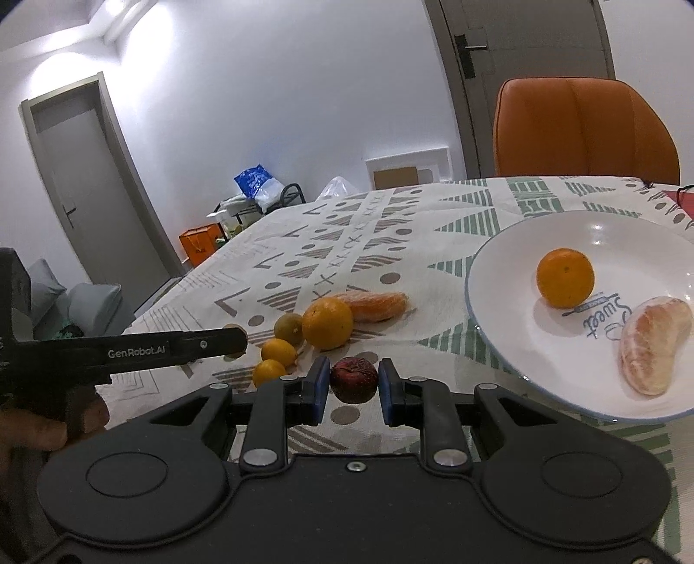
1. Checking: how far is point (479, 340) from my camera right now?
~8.0 inches
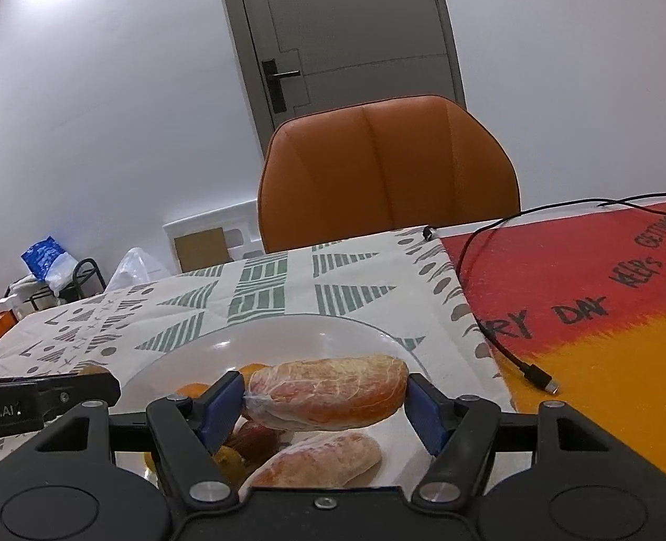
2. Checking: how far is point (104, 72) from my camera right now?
~55.1 inches
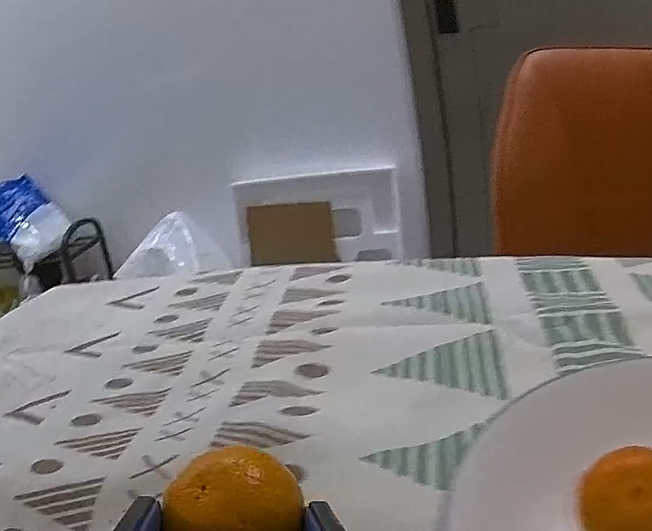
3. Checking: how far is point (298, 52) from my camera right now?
~64.7 inches
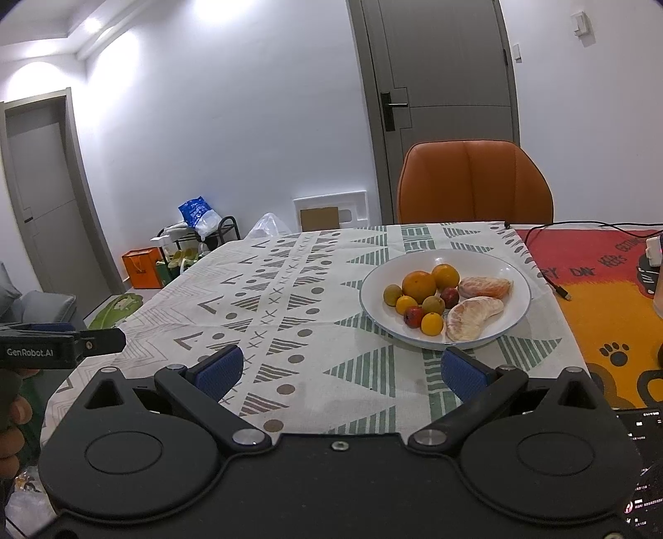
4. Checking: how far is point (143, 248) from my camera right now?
~92.9 inches
